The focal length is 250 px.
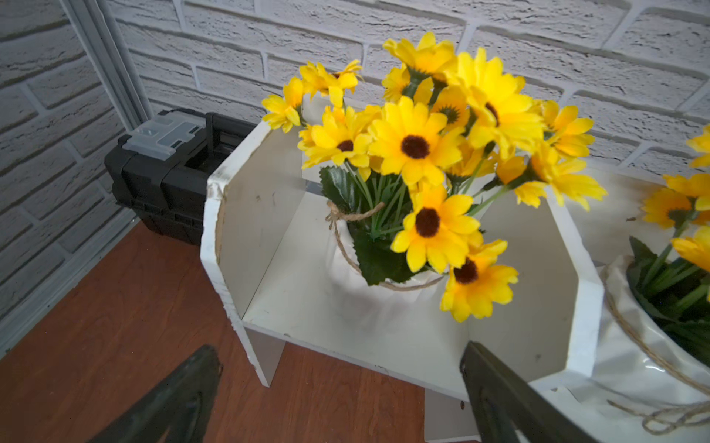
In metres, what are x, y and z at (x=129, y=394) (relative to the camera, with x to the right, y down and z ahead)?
(-0.300, 0.229, 0.345)

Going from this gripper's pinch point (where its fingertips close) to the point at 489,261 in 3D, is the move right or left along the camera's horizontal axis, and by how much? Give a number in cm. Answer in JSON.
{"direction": "right", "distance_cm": 6.2}

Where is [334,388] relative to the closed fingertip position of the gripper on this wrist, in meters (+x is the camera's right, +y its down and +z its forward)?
(-0.017, 0.196, 0.291)

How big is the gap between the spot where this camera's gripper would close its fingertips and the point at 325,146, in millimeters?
91

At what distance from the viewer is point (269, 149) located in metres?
0.171

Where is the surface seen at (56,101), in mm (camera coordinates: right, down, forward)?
(-506, -192, 435)

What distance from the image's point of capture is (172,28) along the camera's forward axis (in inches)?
15.46

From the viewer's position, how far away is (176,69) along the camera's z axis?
16.67 inches

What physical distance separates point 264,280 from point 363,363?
0.104 m

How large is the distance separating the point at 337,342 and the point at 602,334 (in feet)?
0.585

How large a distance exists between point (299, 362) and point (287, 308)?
0.246m

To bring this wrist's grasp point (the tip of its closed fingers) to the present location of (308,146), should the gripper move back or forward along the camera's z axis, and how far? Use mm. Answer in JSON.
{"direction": "forward", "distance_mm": 36}

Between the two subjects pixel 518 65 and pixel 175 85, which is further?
pixel 175 85

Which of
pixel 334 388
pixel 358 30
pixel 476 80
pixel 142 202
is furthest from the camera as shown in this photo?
pixel 142 202

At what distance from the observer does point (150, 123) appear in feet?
1.459

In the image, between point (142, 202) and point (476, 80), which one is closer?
point (476, 80)

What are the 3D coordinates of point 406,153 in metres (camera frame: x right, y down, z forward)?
(0.026, -0.026, 0.106)

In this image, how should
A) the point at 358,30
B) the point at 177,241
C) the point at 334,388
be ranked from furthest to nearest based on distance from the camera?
the point at 177,241 > the point at 334,388 > the point at 358,30

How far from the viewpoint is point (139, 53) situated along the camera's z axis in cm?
42.7

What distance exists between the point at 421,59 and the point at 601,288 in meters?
0.132

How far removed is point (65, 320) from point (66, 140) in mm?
311

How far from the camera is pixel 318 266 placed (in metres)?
0.234

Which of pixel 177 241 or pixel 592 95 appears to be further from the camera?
pixel 177 241

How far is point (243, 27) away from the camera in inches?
14.53

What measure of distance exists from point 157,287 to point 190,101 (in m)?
0.319

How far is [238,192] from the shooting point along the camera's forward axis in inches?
5.73

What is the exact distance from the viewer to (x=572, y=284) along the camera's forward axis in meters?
0.125
